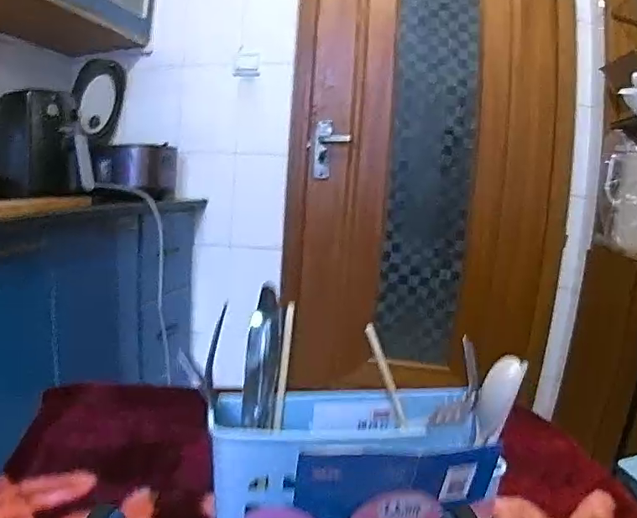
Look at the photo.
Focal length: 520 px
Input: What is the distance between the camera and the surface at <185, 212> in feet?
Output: Roughly 5 ft from the viewpoint.
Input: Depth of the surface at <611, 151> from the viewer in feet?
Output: That's 4 ft.
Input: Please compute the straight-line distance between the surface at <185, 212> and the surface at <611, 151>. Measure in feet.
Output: approx 4 ft
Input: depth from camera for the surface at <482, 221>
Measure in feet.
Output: About 5 ft.
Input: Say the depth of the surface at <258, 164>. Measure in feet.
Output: Looks like 5 ft.
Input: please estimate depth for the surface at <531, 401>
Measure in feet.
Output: Close to 5 ft.
